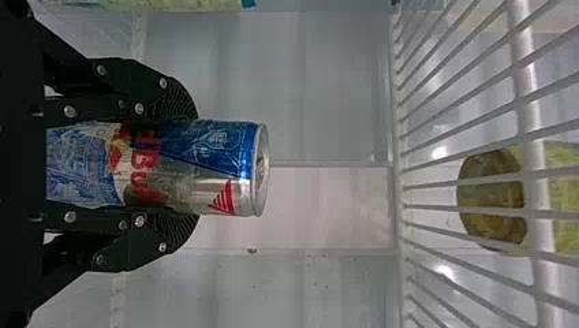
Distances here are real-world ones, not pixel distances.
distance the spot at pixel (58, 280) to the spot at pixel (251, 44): 29 cm.
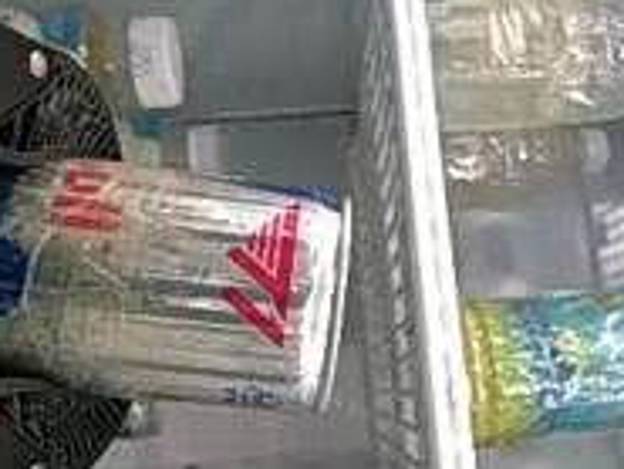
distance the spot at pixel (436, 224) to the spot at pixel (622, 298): 11 cm.
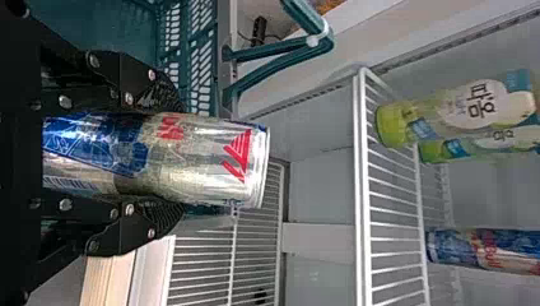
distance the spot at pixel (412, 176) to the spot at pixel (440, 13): 24 cm.
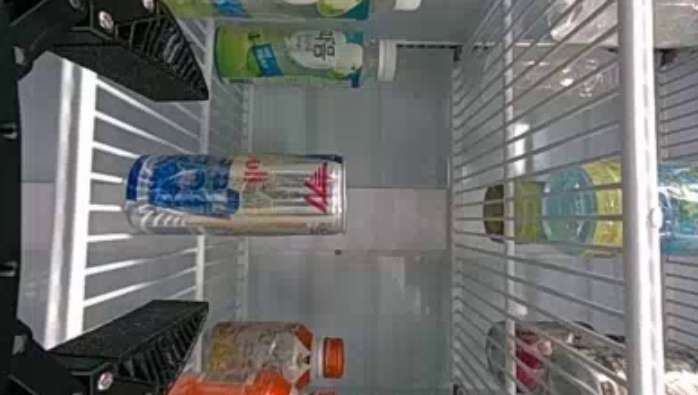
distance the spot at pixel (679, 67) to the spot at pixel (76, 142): 66 cm.
